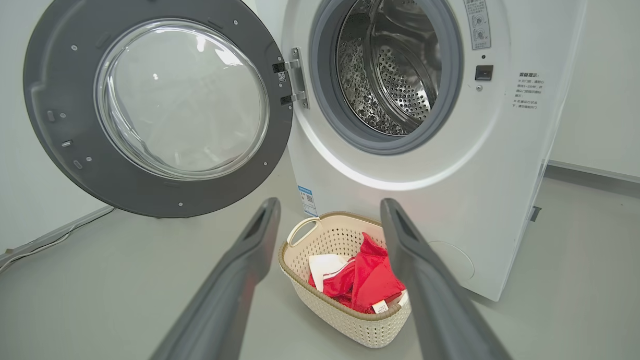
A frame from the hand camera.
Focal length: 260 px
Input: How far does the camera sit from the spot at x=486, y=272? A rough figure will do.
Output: 0.49 meters
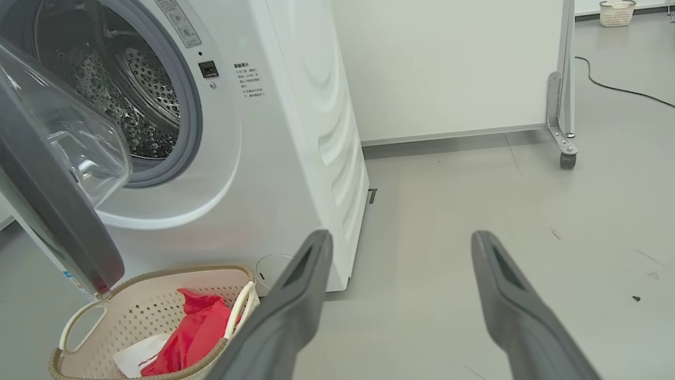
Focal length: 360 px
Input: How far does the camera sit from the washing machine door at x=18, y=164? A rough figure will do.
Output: 0.29 meters
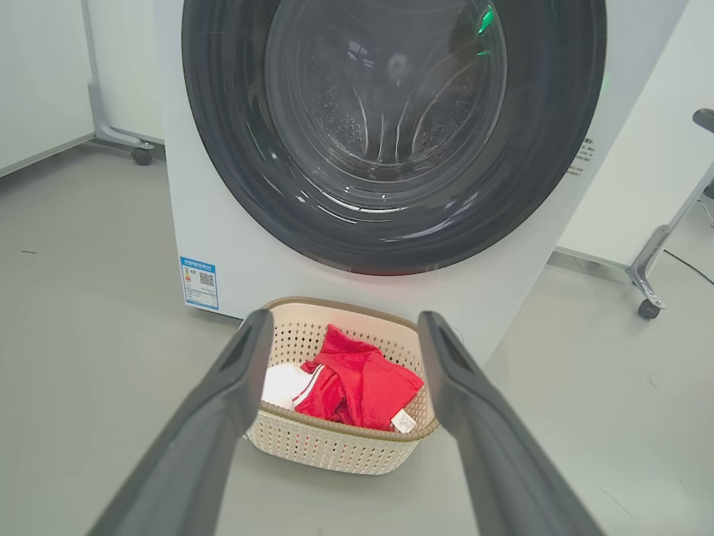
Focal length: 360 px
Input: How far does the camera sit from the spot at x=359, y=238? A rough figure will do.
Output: 0.49 meters
